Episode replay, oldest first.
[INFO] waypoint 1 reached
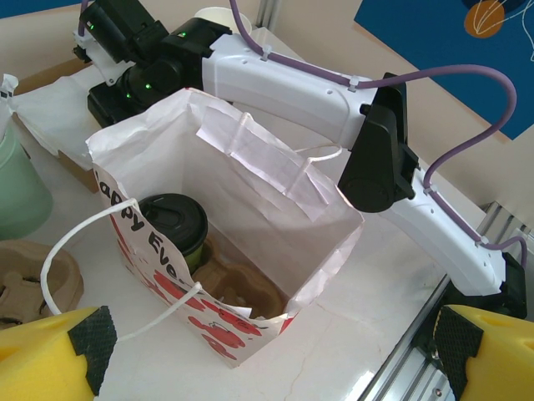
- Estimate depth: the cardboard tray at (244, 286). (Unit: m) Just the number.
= 0.456
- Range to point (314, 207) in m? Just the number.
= 0.312
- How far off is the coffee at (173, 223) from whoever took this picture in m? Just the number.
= 0.376
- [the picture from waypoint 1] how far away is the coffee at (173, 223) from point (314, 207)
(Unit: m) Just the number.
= 0.167
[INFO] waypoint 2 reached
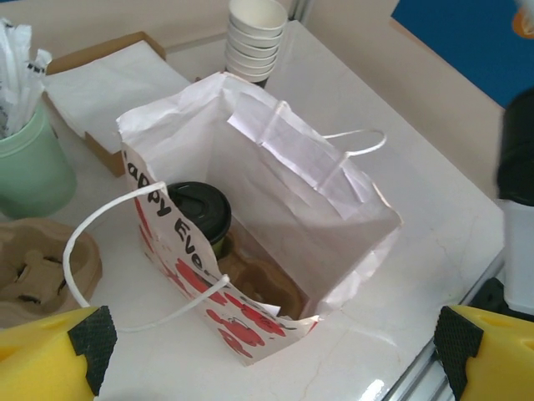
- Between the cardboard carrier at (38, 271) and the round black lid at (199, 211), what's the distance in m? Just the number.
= 0.191
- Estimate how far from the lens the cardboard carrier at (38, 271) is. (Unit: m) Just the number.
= 0.360
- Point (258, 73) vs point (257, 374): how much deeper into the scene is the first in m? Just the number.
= 0.122
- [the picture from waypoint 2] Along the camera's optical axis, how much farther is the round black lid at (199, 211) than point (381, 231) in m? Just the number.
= 0.089
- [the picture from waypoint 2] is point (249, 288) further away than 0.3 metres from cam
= Yes.
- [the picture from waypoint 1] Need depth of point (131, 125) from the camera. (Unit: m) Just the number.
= 0.280
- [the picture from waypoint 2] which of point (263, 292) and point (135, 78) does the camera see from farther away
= point (135, 78)
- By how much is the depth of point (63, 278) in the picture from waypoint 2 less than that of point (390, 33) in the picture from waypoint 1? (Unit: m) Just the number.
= 0.327
